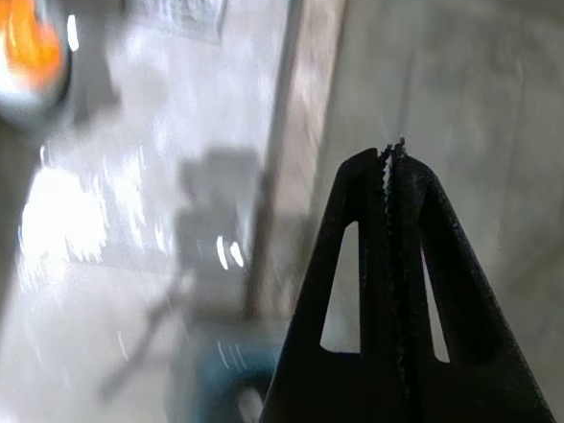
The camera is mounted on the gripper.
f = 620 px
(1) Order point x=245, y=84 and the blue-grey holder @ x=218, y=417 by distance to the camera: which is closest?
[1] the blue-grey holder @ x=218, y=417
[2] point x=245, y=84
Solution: 1
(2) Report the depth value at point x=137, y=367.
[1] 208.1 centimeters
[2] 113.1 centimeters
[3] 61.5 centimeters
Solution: 3
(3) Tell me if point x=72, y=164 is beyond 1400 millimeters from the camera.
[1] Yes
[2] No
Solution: 2
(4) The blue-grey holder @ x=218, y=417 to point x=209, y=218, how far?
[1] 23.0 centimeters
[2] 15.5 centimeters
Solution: 1
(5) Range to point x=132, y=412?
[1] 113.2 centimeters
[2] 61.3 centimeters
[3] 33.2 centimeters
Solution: 2
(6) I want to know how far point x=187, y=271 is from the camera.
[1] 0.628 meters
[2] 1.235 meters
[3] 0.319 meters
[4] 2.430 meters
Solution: 1
